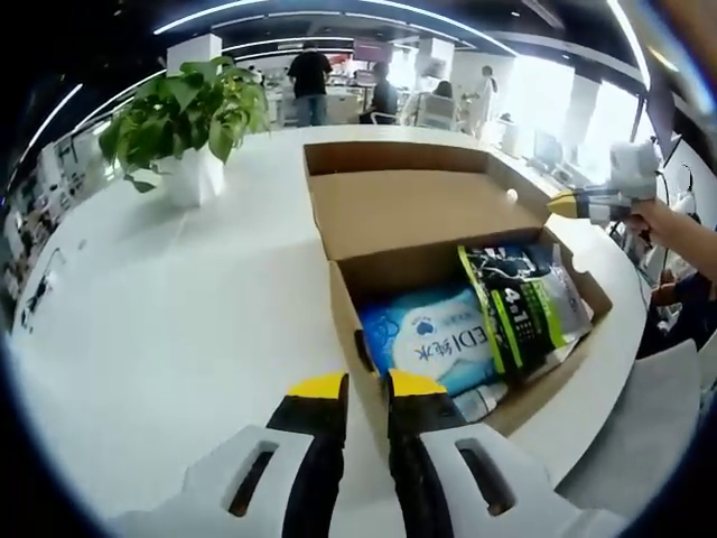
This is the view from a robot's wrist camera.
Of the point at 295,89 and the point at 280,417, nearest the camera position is the point at 280,417.
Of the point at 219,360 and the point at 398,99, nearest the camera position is the point at 219,360.
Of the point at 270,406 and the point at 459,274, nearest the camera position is the point at 270,406.
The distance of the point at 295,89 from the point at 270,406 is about 282.9 cm.
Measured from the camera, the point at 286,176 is 47.8 cm away.
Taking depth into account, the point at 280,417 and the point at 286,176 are 50.5 cm apart.
